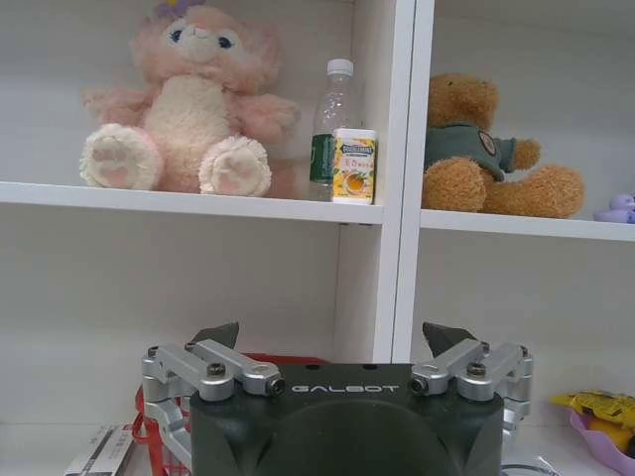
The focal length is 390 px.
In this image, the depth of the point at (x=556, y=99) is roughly 63 centimetres.
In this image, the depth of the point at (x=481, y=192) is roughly 40 centimetres.
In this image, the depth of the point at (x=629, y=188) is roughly 66 centimetres.
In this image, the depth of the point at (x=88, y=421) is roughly 58 centimetres.
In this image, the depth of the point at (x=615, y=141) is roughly 65 centimetres.
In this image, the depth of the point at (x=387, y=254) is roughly 38 centimetres.
